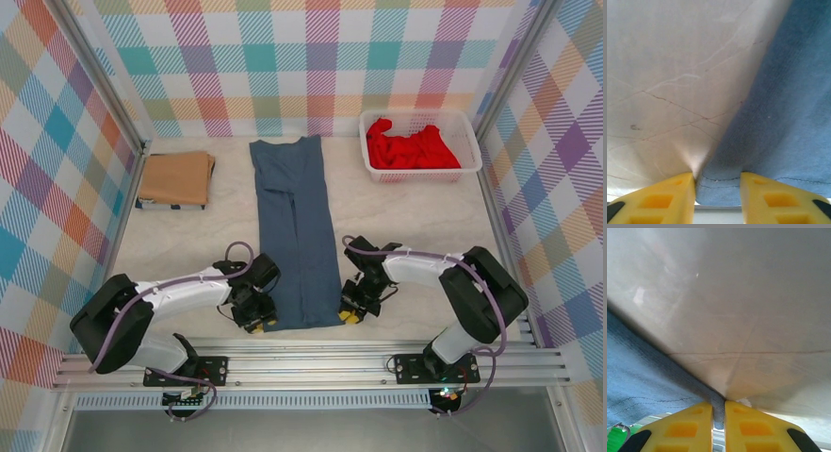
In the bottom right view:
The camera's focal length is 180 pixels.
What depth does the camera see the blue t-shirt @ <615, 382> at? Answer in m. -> 0.097 metres or so.
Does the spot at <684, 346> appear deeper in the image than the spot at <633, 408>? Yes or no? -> No.
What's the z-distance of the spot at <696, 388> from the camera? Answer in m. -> About 0.079 metres.
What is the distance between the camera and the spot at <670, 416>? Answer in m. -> About 0.073 metres from the camera.
